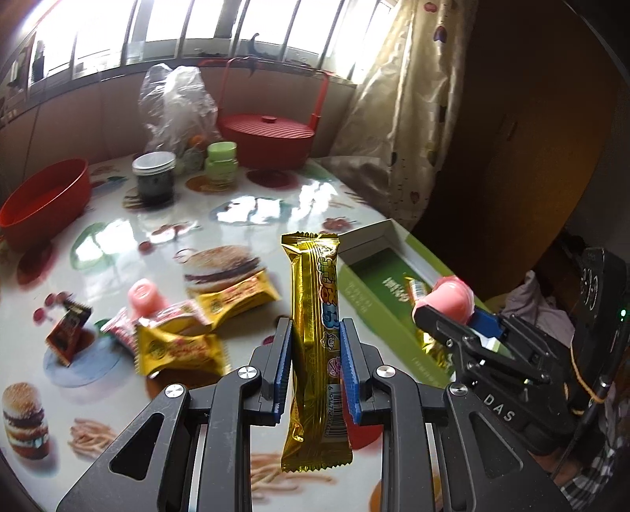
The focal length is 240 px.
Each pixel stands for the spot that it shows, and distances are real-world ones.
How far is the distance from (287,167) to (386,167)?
361mm

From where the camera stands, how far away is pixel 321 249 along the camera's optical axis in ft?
0.440

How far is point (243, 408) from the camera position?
65mm

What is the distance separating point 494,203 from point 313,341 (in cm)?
98.4

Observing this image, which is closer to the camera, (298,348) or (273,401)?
(273,401)

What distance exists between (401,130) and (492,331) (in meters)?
0.663

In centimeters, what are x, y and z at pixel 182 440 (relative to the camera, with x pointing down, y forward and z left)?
(5.2, 5.0, 3.9)

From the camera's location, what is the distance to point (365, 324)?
253mm

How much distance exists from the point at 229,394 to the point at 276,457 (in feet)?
0.428

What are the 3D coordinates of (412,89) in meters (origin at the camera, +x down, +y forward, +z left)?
(-0.538, 0.555, -0.305)

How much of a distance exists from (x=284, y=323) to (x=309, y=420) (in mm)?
48

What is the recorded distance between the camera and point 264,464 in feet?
0.442

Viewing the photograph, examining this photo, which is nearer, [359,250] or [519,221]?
[359,250]

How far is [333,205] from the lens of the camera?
411 mm

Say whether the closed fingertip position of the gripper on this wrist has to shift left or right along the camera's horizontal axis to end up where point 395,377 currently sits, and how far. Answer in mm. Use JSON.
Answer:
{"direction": "right", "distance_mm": 29}

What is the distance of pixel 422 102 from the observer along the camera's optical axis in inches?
22.36

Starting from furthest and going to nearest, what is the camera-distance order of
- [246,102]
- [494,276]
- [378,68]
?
[494,276] > [378,68] > [246,102]

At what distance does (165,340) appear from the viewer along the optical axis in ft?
0.491

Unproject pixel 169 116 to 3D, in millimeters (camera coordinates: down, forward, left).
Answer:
(-255, 306, 247)

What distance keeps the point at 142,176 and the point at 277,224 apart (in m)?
0.224

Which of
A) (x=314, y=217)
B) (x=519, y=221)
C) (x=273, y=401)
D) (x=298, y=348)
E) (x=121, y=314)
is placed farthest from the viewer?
(x=519, y=221)

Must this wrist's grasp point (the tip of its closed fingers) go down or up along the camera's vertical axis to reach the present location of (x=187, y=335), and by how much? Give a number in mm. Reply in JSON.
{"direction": "down", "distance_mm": 25}

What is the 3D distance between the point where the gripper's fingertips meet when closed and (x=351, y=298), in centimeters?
13.9

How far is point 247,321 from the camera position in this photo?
221 millimetres

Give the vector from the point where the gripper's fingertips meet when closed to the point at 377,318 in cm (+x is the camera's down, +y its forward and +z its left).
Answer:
(2.1, 11.0, -6.7)

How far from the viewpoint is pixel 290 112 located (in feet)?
1.996

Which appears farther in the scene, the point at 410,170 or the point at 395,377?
the point at 410,170
